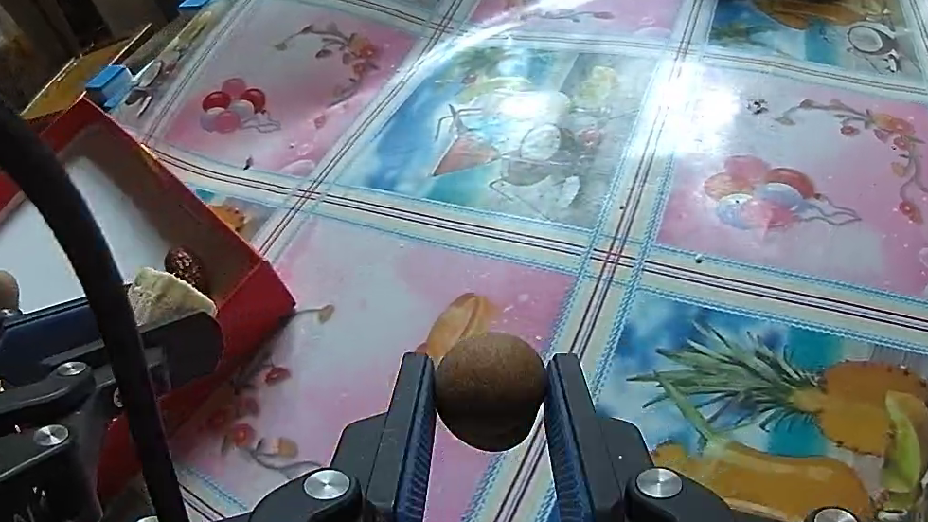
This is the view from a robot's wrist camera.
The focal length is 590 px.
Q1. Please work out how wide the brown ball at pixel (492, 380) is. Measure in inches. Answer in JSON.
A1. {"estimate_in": 0.9}

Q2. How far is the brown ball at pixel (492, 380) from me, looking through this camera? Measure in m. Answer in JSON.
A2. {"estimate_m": 0.111}

